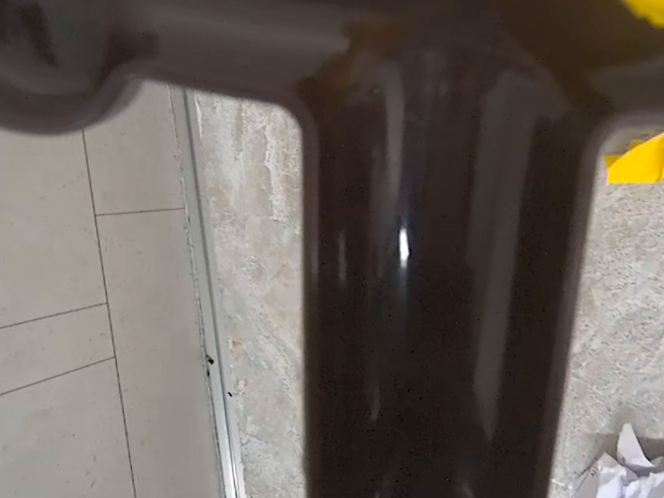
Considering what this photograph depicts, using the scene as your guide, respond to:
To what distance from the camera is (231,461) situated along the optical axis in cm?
55.4

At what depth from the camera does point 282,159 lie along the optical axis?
0.439 m

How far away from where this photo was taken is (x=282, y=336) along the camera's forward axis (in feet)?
1.490

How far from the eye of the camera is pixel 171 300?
523 millimetres

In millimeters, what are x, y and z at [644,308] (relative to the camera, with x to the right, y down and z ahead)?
(178, 32, 338)

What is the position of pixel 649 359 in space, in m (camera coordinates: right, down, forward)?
(0.182, 0.060, 0.339)

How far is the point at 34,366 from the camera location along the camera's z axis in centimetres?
42.4

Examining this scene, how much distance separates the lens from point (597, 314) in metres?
0.351

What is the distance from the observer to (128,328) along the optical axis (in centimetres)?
48.8

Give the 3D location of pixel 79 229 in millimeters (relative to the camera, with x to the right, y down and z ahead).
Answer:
(-172, -12, 459)

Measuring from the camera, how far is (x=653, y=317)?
0.336 metres

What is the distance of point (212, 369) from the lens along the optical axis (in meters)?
0.546
